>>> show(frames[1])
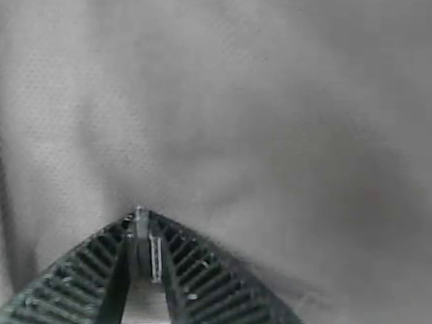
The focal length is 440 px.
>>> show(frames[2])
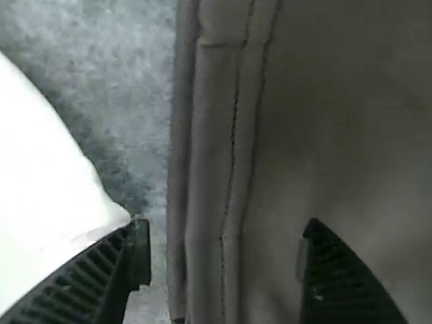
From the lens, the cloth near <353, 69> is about 12.1 cm away.
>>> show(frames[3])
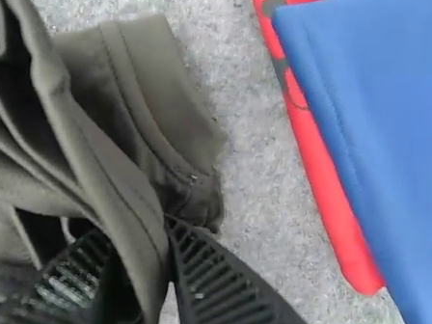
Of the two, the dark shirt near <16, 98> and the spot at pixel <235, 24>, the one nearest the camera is the dark shirt near <16, 98>.
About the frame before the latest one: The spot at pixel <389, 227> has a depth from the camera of 14.1 cm.
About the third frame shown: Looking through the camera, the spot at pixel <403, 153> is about 17.1 cm away.
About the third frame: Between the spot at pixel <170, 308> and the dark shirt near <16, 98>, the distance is 12.6 cm.
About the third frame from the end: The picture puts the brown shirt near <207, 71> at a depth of 13.1 cm.
